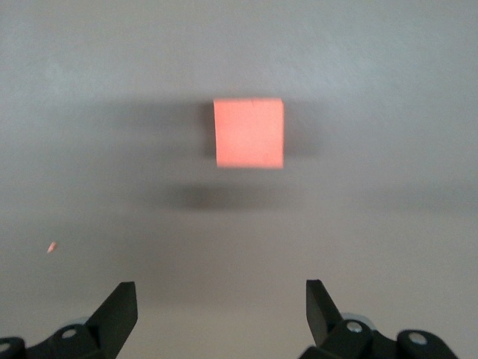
[INFO] the orange block near (x=249, y=134) horizontal side vs hand: right
[INFO] the orange block near (x=249, y=134) along-axis offset from the fingertips: 12.2 centimetres
